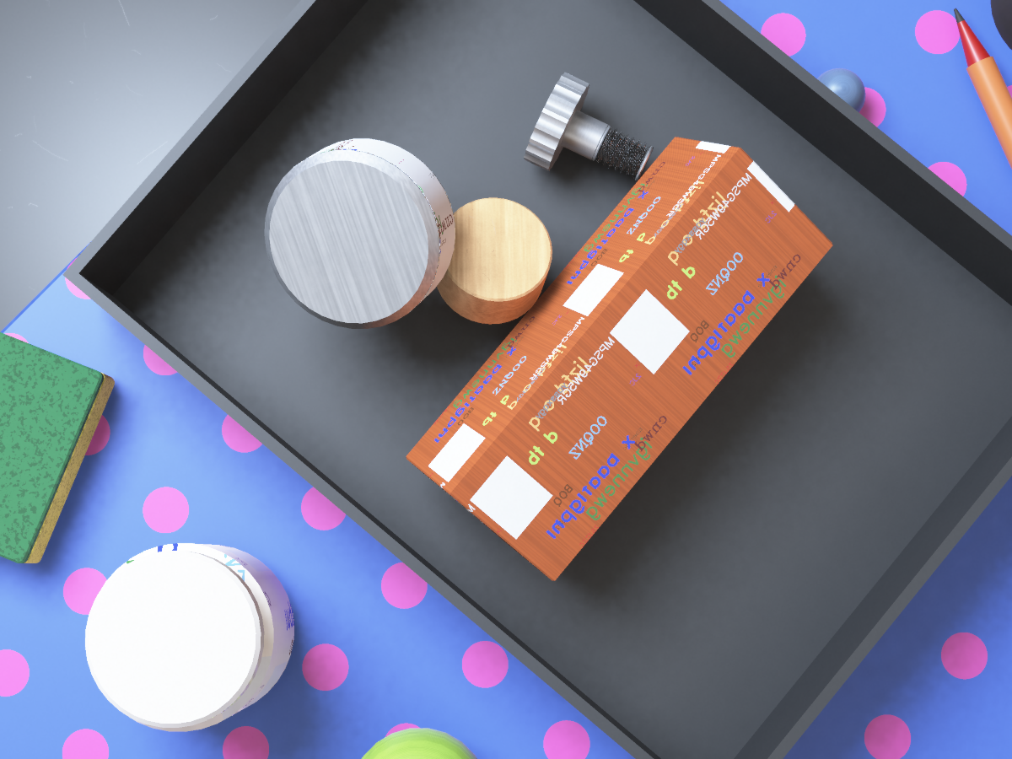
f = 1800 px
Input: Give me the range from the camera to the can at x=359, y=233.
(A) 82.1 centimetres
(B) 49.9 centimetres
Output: (A)
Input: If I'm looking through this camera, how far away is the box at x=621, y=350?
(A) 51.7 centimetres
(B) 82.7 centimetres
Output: (B)
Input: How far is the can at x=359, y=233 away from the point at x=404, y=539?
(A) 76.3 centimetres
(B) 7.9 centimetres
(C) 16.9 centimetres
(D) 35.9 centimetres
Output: (C)
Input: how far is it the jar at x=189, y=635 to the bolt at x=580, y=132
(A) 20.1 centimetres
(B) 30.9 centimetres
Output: (B)
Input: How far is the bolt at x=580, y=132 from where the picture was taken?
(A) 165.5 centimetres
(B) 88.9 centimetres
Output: (B)
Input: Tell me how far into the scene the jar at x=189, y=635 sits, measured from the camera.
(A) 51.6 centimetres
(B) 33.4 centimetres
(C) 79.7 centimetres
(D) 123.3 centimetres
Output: (C)
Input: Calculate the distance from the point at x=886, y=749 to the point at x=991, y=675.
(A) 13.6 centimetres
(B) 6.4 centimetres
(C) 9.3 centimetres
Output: (B)
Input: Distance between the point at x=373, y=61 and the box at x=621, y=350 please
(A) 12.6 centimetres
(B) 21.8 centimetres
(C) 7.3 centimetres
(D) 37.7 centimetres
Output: (B)
